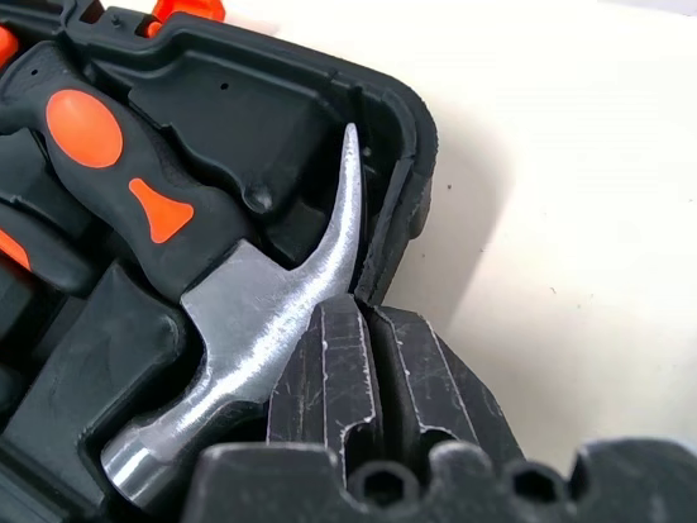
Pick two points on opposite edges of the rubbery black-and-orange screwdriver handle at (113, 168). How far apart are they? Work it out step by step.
Actual span ≈ 2.9 cm
Edges: (81, 200), (153, 129)
Span in pixels = √((153 - 81)² + (200 - 129)²) = 101 px
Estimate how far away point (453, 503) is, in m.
0.048
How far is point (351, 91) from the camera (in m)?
0.127
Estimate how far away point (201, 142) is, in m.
0.144
